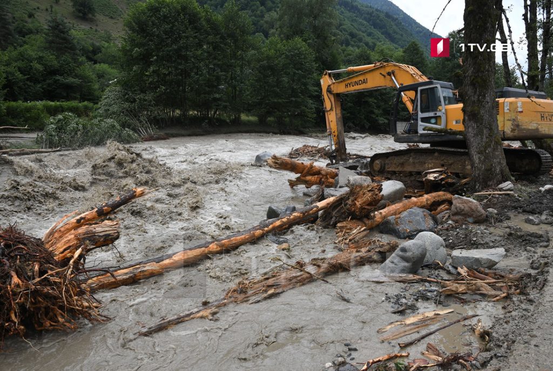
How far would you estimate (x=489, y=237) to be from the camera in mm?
5988

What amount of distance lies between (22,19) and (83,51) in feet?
45.2

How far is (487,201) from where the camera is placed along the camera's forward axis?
776 cm

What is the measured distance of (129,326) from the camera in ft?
13.1

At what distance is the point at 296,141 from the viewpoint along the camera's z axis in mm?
25875

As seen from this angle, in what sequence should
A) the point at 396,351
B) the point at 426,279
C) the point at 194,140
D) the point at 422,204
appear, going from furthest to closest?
1. the point at 194,140
2. the point at 422,204
3. the point at 426,279
4. the point at 396,351

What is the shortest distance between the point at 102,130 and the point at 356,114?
25164 mm

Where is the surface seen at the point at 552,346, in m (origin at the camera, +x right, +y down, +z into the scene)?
(2.01, 1.18, 2.92)

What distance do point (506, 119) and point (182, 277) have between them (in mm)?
8147

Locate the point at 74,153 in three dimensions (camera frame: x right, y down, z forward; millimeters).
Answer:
(-6665, -1053, 13258)

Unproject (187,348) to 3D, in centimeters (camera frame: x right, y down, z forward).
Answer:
(-79, 144, 356)

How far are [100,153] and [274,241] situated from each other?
8593 millimetres

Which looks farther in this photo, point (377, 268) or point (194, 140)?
point (194, 140)

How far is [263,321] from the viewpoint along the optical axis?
12.9ft

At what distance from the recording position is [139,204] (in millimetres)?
8406

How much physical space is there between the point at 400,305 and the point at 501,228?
135 inches

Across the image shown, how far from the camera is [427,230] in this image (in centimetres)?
667

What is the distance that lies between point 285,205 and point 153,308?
5.45 meters

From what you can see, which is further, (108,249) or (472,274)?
(108,249)

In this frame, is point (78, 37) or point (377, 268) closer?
point (377, 268)

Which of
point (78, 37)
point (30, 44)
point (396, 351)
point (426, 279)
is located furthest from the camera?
point (78, 37)

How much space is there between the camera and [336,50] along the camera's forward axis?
41938 millimetres

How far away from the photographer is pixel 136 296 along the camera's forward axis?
461 centimetres
